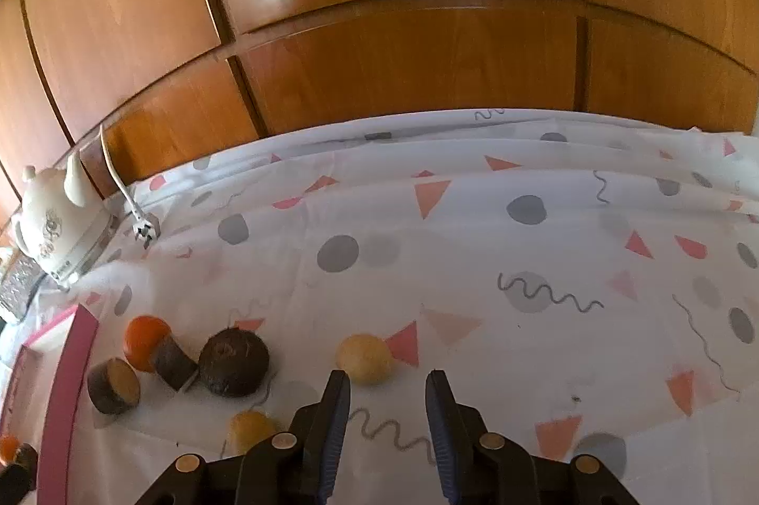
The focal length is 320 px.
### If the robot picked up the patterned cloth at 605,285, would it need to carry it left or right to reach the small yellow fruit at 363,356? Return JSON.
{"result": "left"}

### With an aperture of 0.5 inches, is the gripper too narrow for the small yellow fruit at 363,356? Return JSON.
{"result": true}

